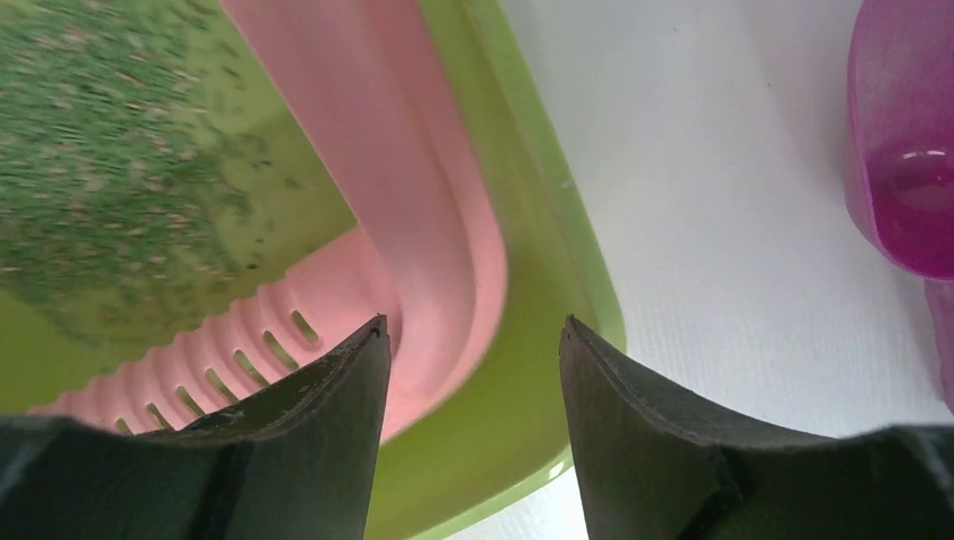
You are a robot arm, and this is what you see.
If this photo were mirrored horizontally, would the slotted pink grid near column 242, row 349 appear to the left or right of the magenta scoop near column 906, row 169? Right.
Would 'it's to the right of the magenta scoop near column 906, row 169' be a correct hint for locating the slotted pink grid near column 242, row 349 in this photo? No.
